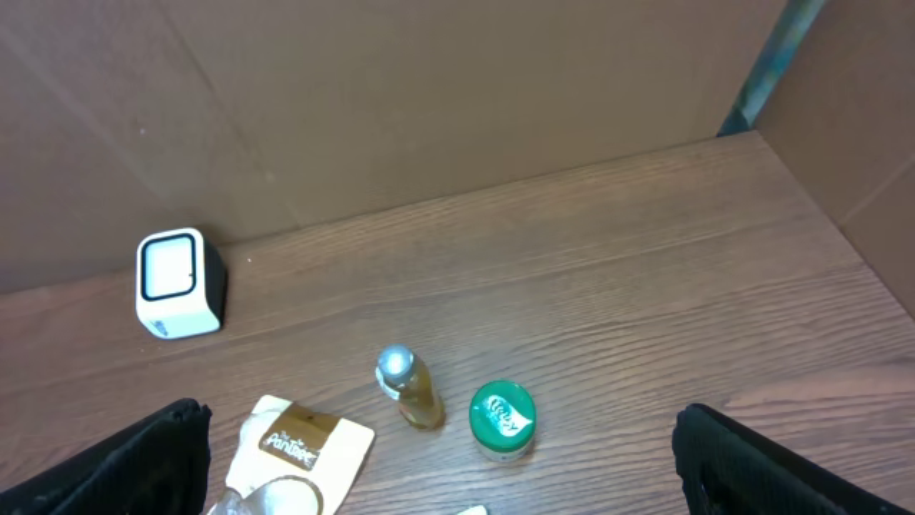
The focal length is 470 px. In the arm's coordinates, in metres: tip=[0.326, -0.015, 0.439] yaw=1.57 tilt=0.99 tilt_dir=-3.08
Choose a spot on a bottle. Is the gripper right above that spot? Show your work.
Bottle: pixel (405, 386)
Going straight down, the gripper lands: below the picture
Error right in the picture: about -0.074 m
Error up in the picture: about 0.101 m
Picture right, in the arm's axes = (cos(yaw), sin(yaw)) = (cos(1.57), sin(1.57)) = (0.001, 1.000)
Picture up, in the arm's axes = (-sin(yaw), cos(yaw)) = (-1.000, 0.001)
Move = error right * picture right + error up * picture up = -0.074 * (0.001, 1.000) + 0.101 * (-1.000, 0.001) = (-0.101, -0.074) m
Goal = tip + move = (0.326, -0.015) + (-0.101, -0.074) = (0.225, -0.089) m
Distance to move = sqrt((-0.101)^2 + (-0.074)^2) = 0.125 m
Lined up (within 0.02 m)? 0.125 >= 0.02, so no
